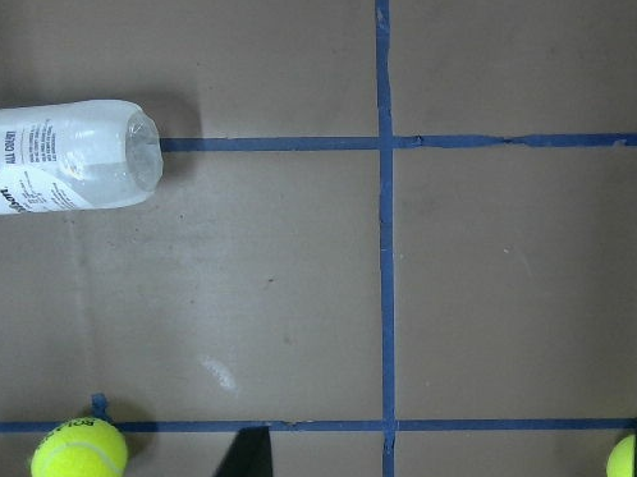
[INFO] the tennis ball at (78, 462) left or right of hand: left
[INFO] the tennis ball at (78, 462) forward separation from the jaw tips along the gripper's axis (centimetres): 27
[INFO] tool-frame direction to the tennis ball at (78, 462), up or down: down
